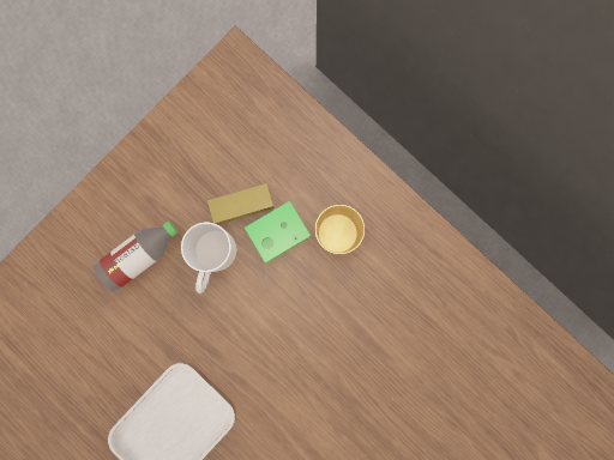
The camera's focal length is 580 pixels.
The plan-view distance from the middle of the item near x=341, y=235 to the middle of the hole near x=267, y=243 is 14.0 cm.
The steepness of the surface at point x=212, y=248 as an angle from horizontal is 0 degrees.
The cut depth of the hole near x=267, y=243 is 1.6 cm.
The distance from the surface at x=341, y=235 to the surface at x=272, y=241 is 13.7 cm.
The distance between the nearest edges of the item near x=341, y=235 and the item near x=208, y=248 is 15.6 cm.
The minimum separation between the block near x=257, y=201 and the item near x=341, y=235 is 9.4 cm.
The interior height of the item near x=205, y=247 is 10.6 cm.
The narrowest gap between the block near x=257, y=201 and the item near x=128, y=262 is 7.2 cm.
